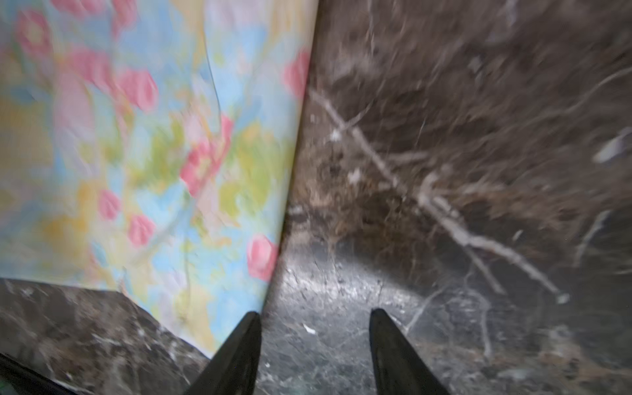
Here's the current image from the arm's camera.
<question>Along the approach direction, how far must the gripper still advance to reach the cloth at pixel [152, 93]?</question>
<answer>111 mm from the fingertips.</answer>
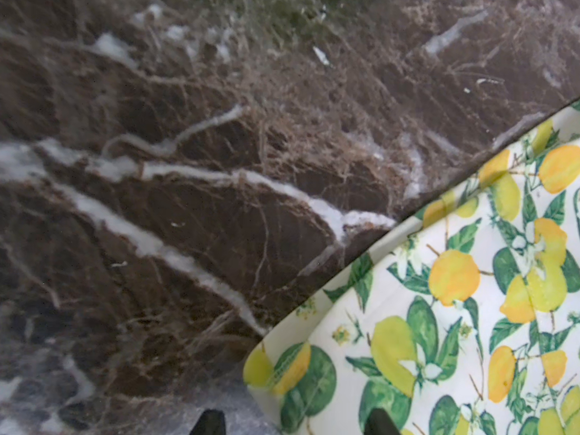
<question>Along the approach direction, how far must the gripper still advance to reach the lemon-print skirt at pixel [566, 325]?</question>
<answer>68 mm from the fingertips.</answer>
